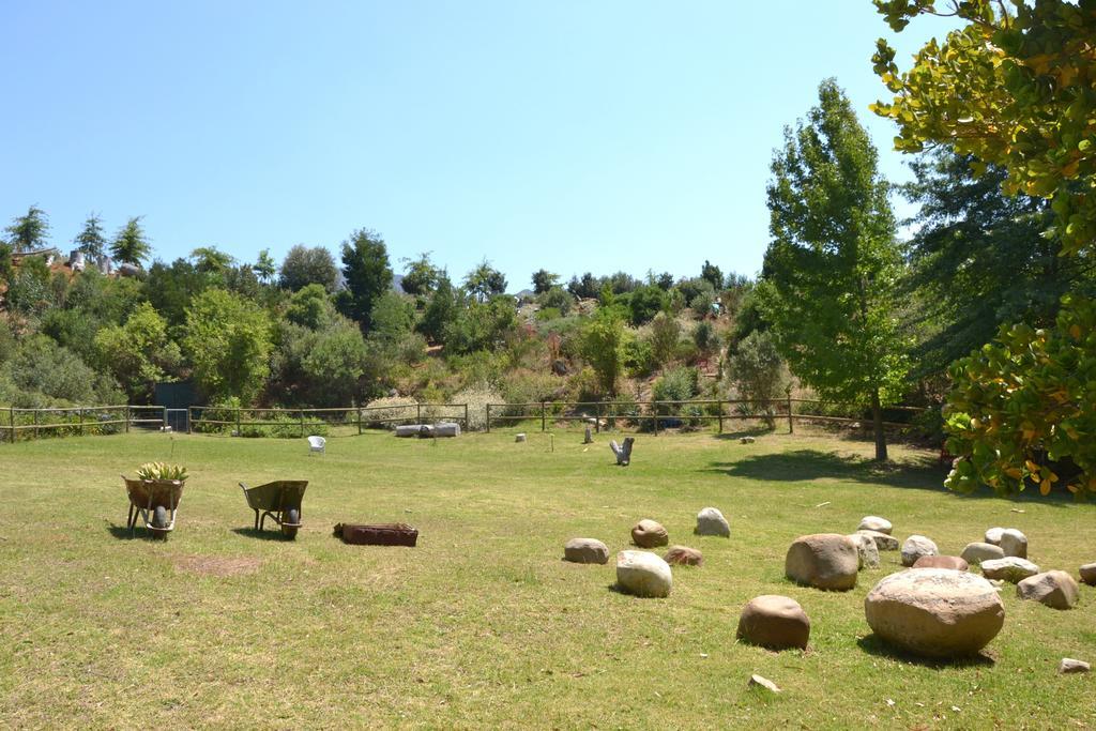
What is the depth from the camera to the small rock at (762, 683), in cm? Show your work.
Edges: (749, 679), (780, 689)
Real size across the line of sight ≈ 25.4 cm
Apparent size = √((780 - 749)² + (689 - 679)²) = 33 px
Focal length ≈ 790 px
Depth = focal length · real size / apparent size = 790 · 25.4 / 33 = 608.1 cm
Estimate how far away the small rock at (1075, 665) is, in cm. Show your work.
Edges: (1059, 665), (1090, 665)
Real size across the line of sight ≈ 25.4 cm
Apparent size = 1090 - 1059 = 31 px
Depth = focal length · real size / apparent size = 790 · 25.4 / 31 = 647.3 cm
